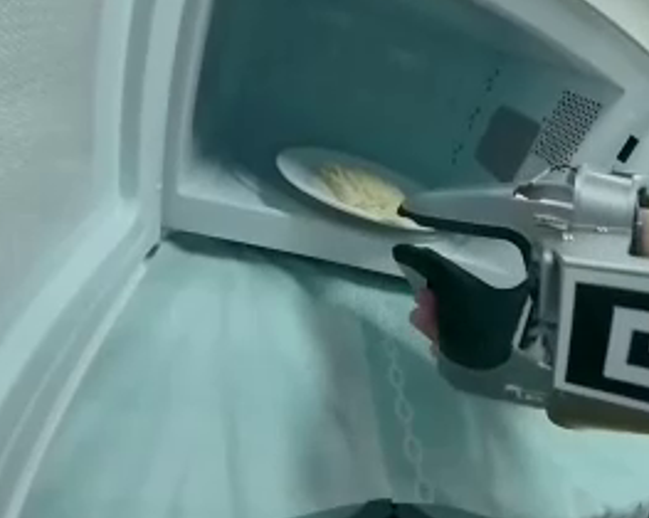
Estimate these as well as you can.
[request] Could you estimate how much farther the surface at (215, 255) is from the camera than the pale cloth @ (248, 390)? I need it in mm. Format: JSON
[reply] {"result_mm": 88}
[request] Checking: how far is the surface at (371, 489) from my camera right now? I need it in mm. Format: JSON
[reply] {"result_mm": 162}
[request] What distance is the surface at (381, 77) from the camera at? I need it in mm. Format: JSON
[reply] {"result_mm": 415}
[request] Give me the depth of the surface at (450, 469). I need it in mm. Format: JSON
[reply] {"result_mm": 184}
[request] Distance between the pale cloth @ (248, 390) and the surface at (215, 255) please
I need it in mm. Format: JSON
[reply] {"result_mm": 121}
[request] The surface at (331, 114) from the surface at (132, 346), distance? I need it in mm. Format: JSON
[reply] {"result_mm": 348}
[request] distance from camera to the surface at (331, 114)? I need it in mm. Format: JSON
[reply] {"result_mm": 442}
